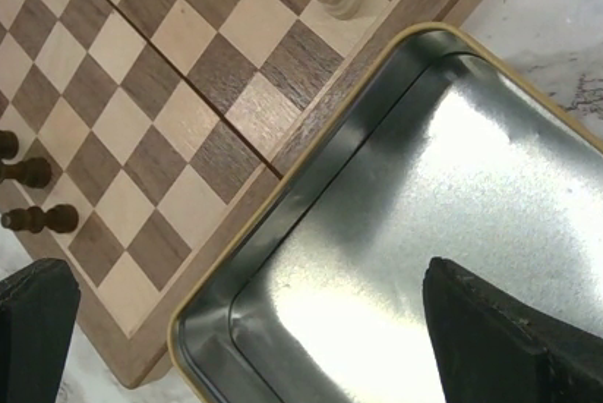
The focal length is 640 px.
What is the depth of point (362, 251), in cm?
29.3
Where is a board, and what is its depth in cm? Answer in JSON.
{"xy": [171, 71], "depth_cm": 31.8}
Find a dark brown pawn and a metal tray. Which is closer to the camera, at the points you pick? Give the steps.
Dark brown pawn: at (60, 217), depth ~ 34.3 cm
Metal tray: at (457, 172), depth ~ 27.2 cm
Depths: 27.2 < 34.3
Closer to the camera: metal tray
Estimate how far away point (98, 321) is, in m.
0.34
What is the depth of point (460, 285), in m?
0.12
